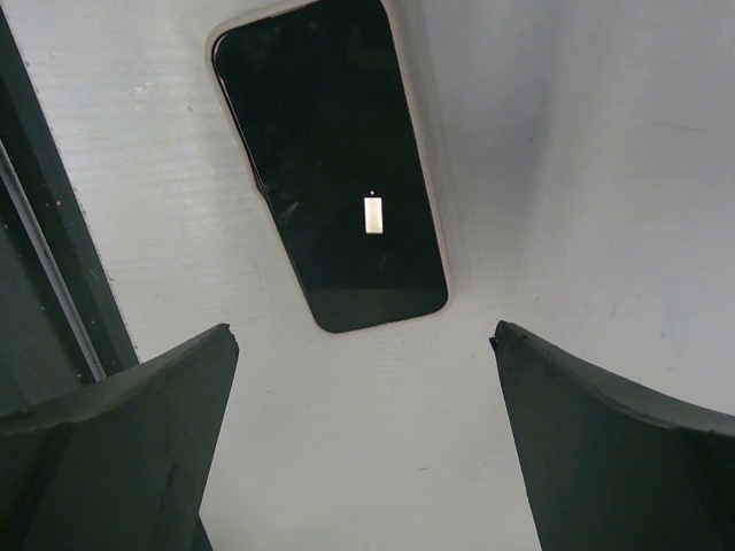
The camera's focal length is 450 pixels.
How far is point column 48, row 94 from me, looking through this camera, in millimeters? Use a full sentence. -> From the lens, point column 48, row 94 is about 187 mm away.
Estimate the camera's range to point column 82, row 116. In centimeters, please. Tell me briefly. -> Point column 82, row 116 sits 19.1 cm from the camera.
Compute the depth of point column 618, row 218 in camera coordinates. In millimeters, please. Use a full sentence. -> Relative to the camera, point column 618, row 218 sits at a depth of 216 mm.
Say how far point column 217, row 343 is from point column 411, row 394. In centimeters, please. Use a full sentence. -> The vector from point column 217, row 343 to point column 411, row 394 has a length of 16.4 cm.
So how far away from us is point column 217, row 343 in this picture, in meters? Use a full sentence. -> The distance from the camera to point column 217, row 343 is 0.132 m.
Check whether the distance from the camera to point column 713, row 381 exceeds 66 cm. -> nope
